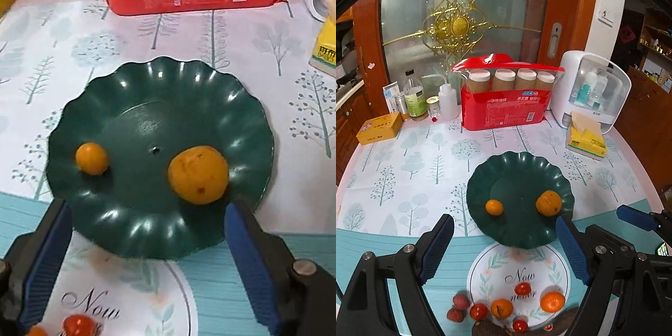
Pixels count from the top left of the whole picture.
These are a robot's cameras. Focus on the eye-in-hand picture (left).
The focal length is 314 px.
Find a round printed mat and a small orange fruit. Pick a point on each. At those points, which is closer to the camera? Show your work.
Round printed mat: at (148, 304), depth ≈ 25.0 cm
Small orange fruit: at (92, 159), depth ≈ 31.1 cm
Depths: 25.0 < 31.1
Closer to the camera: round printed mat
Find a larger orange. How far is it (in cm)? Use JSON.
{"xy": [198, 174], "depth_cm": 26.4}
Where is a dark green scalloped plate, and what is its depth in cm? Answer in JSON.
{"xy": [148, 89], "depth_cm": 37.9}
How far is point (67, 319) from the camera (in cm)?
23.1
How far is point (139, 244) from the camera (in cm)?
26.8
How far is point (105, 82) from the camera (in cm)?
38.0
